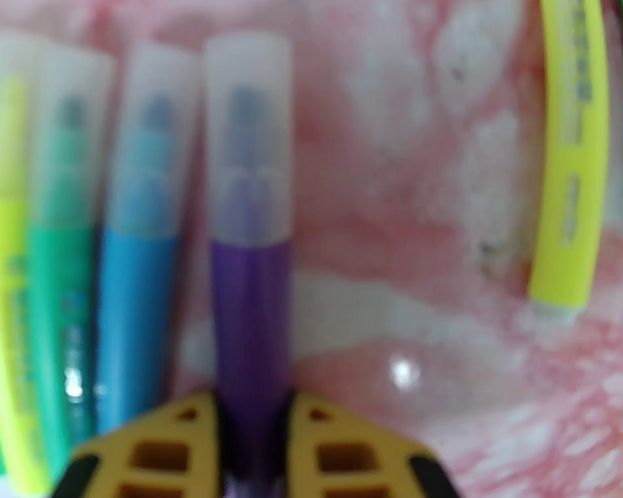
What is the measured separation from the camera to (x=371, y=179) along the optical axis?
8.9 cm

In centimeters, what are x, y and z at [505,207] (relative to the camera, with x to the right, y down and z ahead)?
(4.5, -0.8, 9.3)

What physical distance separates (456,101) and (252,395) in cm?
7.3

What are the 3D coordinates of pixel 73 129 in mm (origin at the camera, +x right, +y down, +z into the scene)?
(-46, -23, 74)

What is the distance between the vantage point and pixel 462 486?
0.12m

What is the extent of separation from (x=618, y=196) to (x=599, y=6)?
1.96 inches

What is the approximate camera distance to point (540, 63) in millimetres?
85

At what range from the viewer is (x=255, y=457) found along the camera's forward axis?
84mm

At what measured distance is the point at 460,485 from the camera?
0.376 ft

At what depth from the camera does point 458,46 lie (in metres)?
0.08

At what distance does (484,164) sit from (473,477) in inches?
3.70

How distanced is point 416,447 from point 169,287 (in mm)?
57

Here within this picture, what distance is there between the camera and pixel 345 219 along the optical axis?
0.09 metres

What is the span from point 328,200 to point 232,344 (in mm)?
35

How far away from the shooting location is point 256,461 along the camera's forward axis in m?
0.08

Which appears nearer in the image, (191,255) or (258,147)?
(258,147)

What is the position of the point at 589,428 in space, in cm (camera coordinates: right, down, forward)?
(9.8, 6.5, 11.5)

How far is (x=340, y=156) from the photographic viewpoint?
88 millimetres

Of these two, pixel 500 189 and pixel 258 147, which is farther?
pixel 500 189

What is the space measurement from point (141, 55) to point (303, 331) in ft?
0.23
